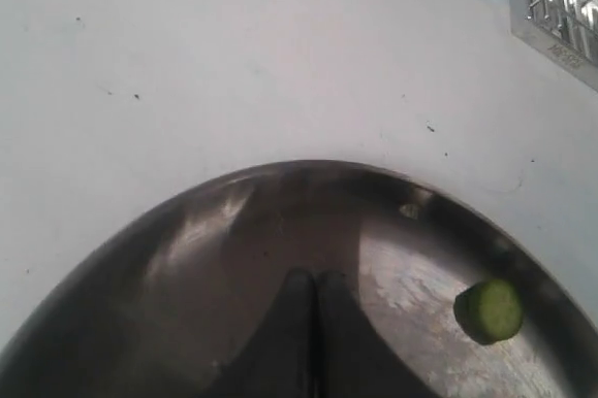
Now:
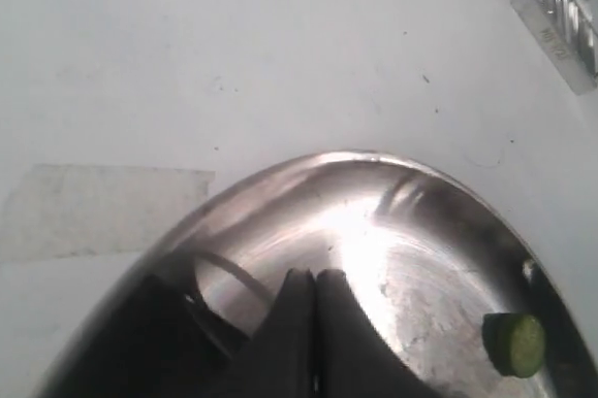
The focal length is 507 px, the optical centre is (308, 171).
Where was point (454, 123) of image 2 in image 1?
[466, 159]
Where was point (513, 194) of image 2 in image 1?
[541, 209]
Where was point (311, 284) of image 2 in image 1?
on the gripper
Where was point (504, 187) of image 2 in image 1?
[530, 205]
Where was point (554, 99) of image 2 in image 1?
[577, 107]
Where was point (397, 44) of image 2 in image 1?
[397, 108]
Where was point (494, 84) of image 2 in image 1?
[504, 112]
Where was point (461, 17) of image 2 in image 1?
[459, 62]
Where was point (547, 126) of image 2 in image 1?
[573, 135]
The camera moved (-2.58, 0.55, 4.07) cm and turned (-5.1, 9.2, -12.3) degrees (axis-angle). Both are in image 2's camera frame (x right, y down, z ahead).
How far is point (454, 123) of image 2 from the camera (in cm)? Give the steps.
Match in image 1: (466, 159)
Lens distortion: small
Without the rotation = (466, 159) rotated by (5.1, -9.2, 12.3) degrees = (385, 140)
Parallax in x = 385 − 454 = -69 px
Pixels from centre = 385 − 308 = 77 px
Depth = (focal length × move right − pixels from centre × move ahead) ÷ parallax = (507 × (-2.58) − 77 × 4.07) ÷ (-69) = (-1308.06 − 313.39) ÷ (-69) = -1621.45 ÷ (-69) = 23.5 cm
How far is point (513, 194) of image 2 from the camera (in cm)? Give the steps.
Match in image 1: (541, 209)
Lens distortion: small
Without the rotation = (541, 209) rotated by (5.1, -9.2, 12.3) degrees = (440, 201)
Parallax in x = 440 − 513 = -73 px
Pixels from centre = 440 − 308 = 132 px
Depth = (focal length × move right − pixels from centre × move ahead) ÷ parallax = (507 × (-2.58) − 132 × 4.07) ÷ (-73) = (-1308.06 − 537.24) ÷ (-73) = -1845.3 ÷ (-73) = 25.3 cm
